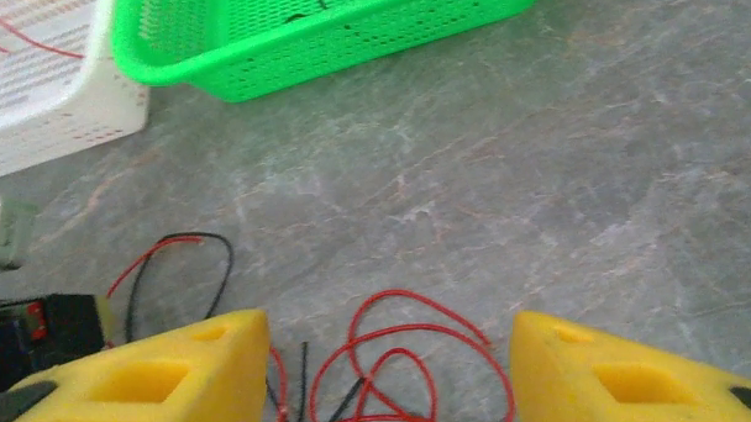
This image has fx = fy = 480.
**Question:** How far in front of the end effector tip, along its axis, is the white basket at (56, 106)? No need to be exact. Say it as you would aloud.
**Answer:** Twenty-six centimetres

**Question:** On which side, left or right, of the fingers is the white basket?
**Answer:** Left

